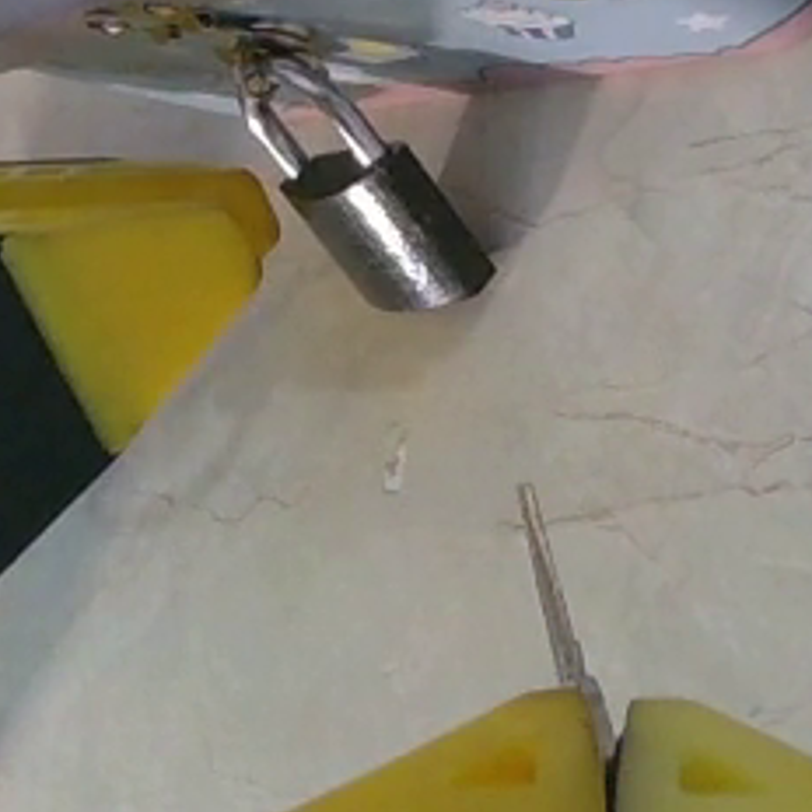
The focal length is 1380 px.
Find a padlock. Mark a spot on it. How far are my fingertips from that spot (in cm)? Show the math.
Where the fingertips would meet: pixel (611, 775), depth ≈ 9.3 cm
Padlock: pixel (369, 197), depth ≈ 22.4 cm
Ahead = object depth − fingertip depth = 22.4 − 9.3 = 13.1 cm
Right of the fingertips ≈ -3.7 cm
Down from the fingertips ≈ -4.5 cm
Straight-line distance = √(ahead² + right² + down²) = √(13.1² + (-3.7)² + (-4.5)²) = 14.3 cm
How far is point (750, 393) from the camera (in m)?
0.19
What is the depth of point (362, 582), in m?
0.25
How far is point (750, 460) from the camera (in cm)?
19.0
